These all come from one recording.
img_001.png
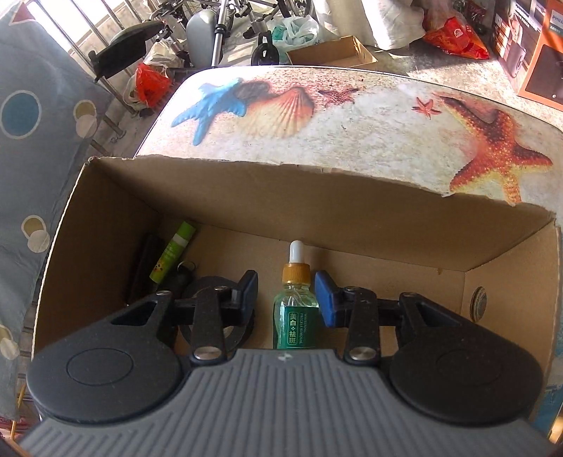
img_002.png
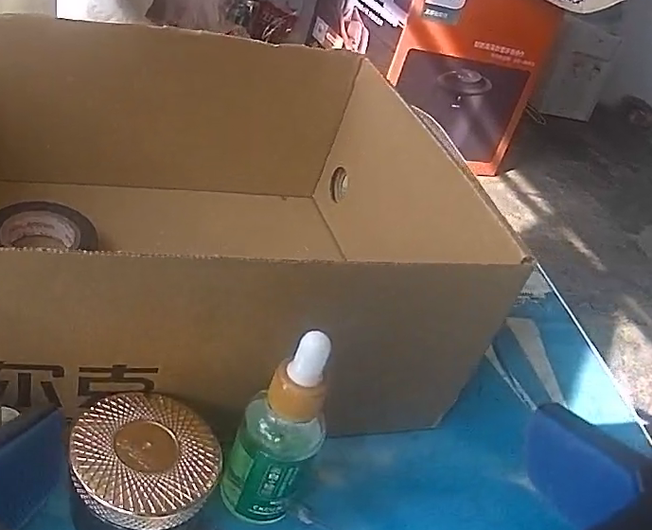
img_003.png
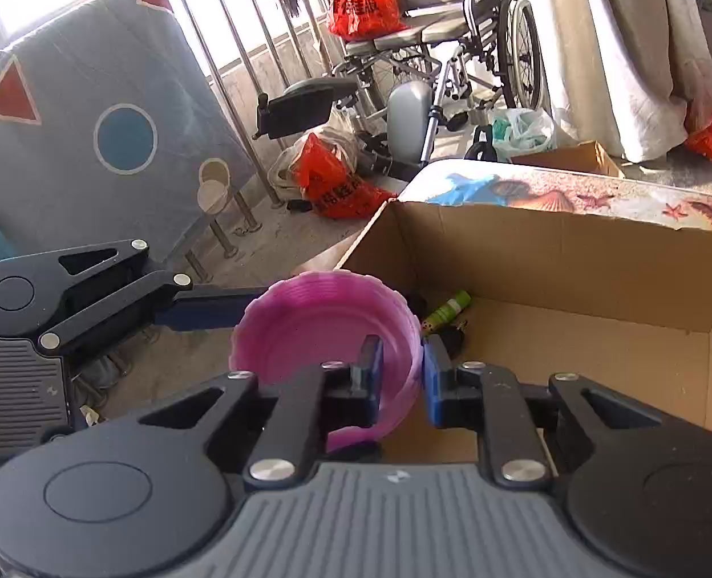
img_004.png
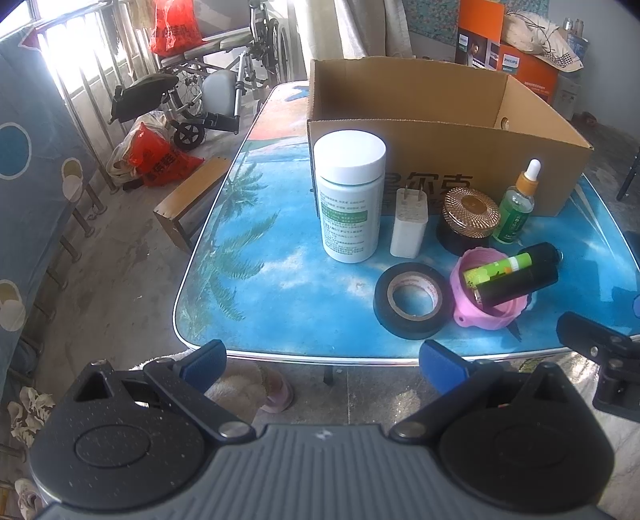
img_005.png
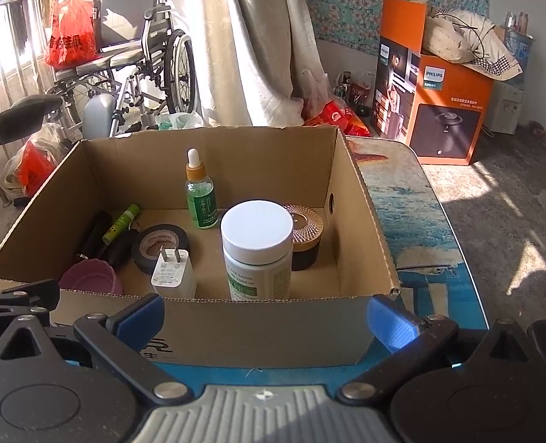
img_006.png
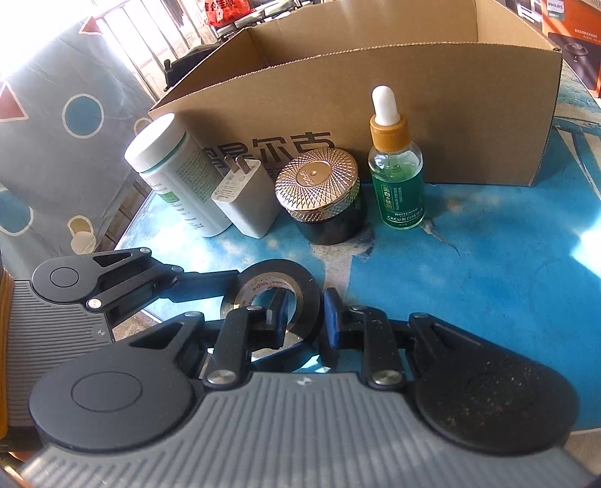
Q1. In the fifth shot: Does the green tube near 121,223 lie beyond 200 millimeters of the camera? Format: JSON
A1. {"result": true}

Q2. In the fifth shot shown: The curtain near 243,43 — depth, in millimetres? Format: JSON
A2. {"result_mm": 1119}

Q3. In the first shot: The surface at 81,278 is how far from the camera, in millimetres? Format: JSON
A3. {"result_mm": 177}

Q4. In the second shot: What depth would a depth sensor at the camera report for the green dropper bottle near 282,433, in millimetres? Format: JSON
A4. {"result_mm": 268}

